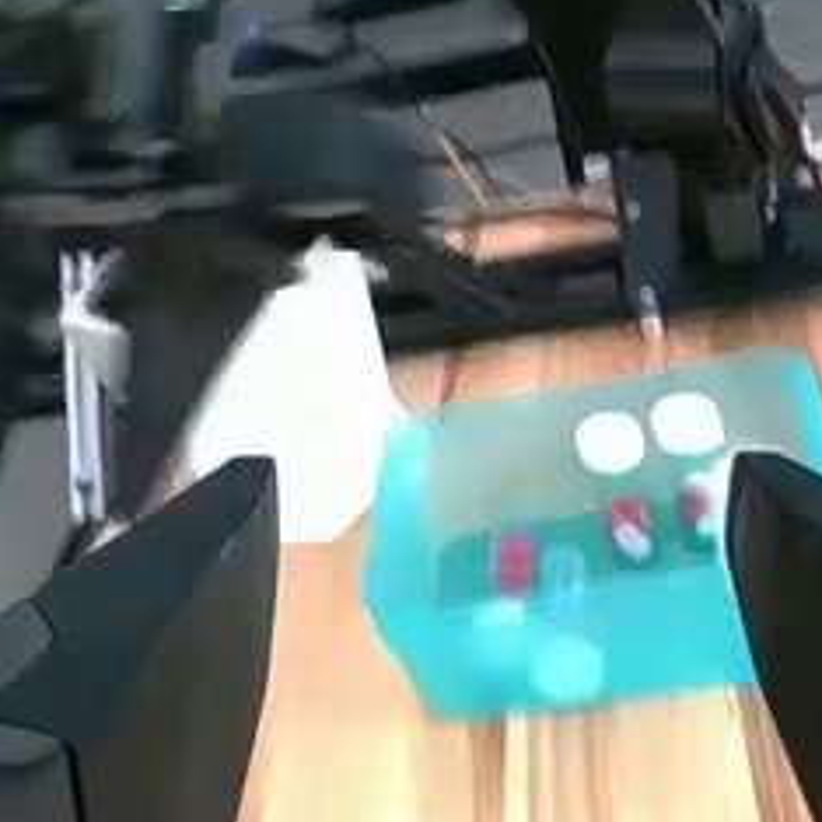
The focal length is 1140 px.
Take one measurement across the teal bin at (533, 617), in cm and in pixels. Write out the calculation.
Real size ≈ 12.9 cm
Opposite edges: (586, 387), (631, 699)
Size in pixels = √((631 − 586)² + (699 − 387)²) = 315 px
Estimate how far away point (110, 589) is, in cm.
7.6
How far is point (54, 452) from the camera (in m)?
0.701
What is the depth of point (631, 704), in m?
0.425
